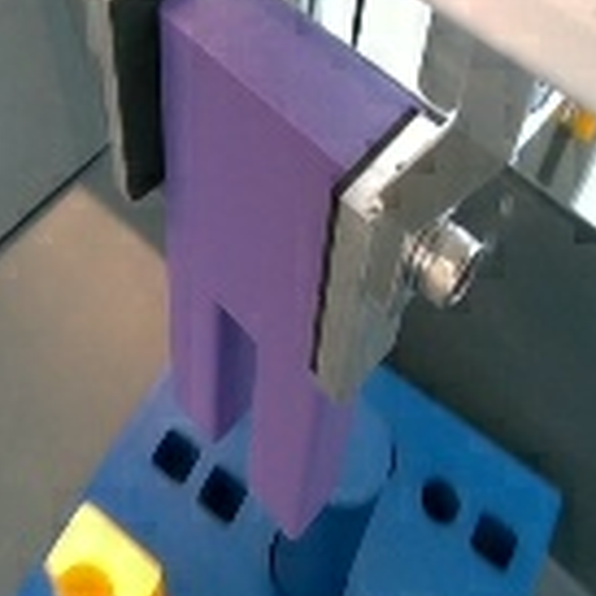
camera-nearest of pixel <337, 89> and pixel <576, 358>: Pixel <337, 89>.
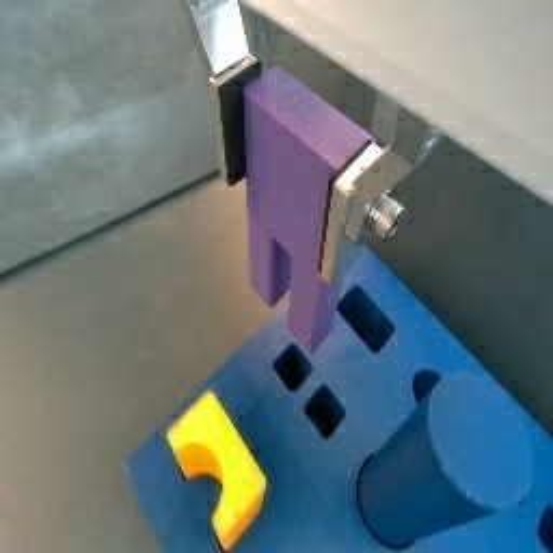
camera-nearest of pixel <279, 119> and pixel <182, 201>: Pixel <279, 119>.
